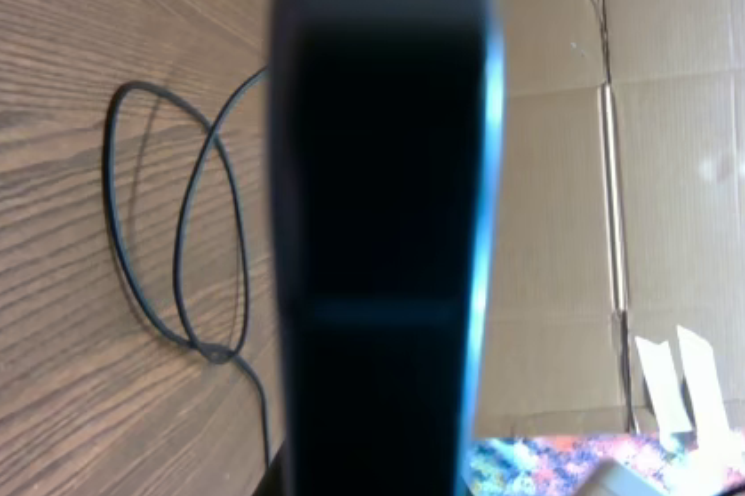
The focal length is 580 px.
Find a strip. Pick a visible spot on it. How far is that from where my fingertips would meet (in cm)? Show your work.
Where the fingertips would meet: at (367, 426), depth ≈ 9.5 cm
Strip: at (658, 365), depth ≈ 99.6 cm
Forward = object depth - fingertip depth = 99.6 - 9.5 = 90.1 cm
Right of the fingertips ≈ 49.5 cm
Down from the fingertips ≈ 21.6 cm
Straight-line distance = √(forward² + right² + down²) = √(90.1² + 49.5² + 21.6²) = 105.0 cm
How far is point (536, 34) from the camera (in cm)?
96.3
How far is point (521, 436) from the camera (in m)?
1.051
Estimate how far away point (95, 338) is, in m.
0.295
